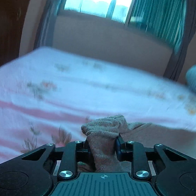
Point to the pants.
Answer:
(165,141)

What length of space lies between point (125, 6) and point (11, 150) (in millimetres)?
1765

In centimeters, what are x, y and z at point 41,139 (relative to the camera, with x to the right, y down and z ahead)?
(-8.5, 6.0, 17.5)

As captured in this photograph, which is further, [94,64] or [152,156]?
[94,64]

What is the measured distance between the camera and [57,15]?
1180 mm

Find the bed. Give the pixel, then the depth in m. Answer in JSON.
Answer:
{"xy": [52, 92], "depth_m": 0.311}

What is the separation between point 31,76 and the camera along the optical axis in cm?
35.6

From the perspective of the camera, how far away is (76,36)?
1.31 m

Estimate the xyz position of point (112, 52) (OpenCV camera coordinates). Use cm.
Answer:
(16.0, -51.5, 142.6)

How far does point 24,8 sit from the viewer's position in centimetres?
105.8

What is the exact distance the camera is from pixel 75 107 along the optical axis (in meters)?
0.28

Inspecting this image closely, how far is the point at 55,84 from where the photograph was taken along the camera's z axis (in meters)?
0.36

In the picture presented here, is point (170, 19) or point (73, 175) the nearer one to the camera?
point (73, 175)

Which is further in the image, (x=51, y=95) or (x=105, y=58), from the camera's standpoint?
(x=105, y=58)

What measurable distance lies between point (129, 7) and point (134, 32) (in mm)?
355

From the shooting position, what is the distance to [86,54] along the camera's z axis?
4.577ft

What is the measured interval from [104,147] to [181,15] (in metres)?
2.02

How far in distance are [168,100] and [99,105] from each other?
1.211 feet

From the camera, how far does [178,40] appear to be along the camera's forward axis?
1.41 m
